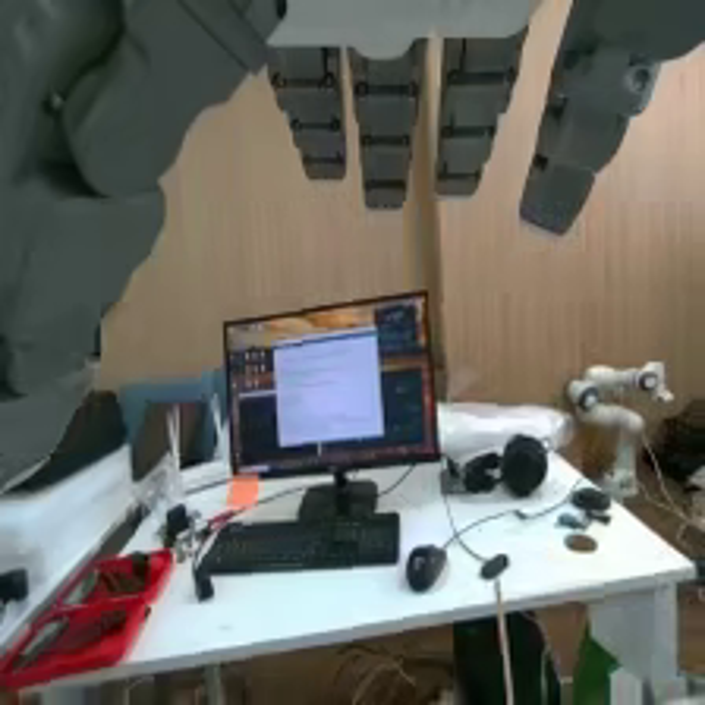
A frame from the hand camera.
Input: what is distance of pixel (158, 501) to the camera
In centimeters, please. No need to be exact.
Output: 113 centimeters
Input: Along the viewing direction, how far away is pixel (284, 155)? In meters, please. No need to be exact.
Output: 2.54 meters
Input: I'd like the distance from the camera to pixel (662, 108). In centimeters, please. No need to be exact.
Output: 253 centimeters
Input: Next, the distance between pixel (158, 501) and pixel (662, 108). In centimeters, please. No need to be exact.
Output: 305 centimeters
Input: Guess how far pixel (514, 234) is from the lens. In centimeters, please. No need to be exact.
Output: 251 centimeters
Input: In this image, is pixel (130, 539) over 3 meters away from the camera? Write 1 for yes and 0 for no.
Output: 0
